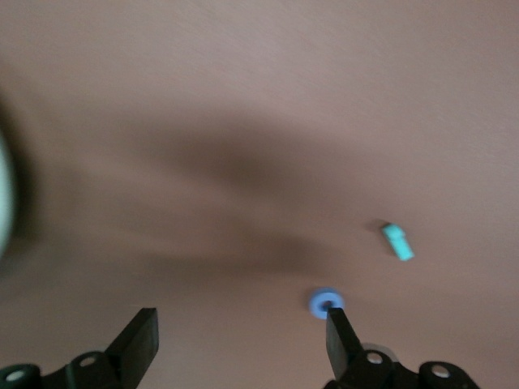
gripper has to go right for the green plate at pixel (2, 190)? Answer: nope
Is it an upward or downward move in the gripper's image to point at the green plate at pixel (2, 190)? Answer: up
How far forward until the jaws are level with the green plate at pixel (2, 190)? Measure in cm. No need to be exact. Answer: 2
